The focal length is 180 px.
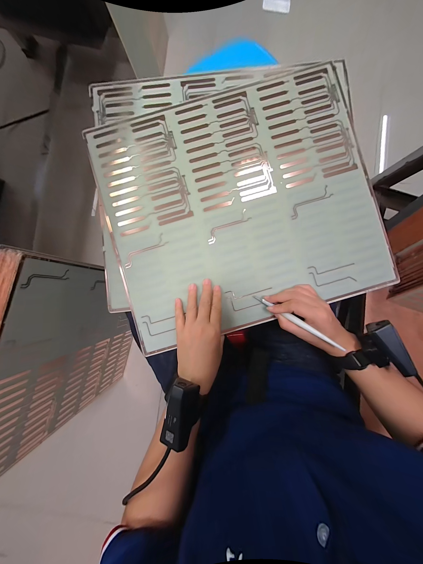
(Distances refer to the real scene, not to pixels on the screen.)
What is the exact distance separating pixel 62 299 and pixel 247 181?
0.46 metres

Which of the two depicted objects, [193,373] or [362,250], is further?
[362,250]

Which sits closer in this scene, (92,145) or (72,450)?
(92,145)

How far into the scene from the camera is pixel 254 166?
333 millimetres

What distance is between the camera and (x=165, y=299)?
0.33m

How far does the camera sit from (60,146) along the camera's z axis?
72.3 cm

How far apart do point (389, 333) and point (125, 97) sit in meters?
0.59

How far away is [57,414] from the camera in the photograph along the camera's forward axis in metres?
0.45

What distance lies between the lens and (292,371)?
0.34 m

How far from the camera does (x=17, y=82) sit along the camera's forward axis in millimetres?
821

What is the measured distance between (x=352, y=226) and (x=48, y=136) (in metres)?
1.09

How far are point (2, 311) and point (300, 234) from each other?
52.7 cm

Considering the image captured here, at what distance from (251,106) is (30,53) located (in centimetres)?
125.1

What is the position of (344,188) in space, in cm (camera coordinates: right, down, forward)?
(24.4, -17.2, 32.9)

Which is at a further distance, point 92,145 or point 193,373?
point 92,145

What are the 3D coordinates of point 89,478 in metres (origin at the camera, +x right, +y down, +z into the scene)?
(-0.912, 1.471, 1.344)

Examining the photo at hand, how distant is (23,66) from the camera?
0.82 meters

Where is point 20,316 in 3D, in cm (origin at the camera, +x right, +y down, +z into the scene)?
(-33.8, 6.1, 31.8)

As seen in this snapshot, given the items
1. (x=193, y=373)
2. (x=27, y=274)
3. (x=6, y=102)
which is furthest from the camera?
(x=6, y=102)

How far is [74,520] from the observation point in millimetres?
1241

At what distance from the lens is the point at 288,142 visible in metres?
0.33

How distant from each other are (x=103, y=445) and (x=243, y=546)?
1.94 metres

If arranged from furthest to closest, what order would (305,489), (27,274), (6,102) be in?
(6,102) → (27,274) → (305,489)
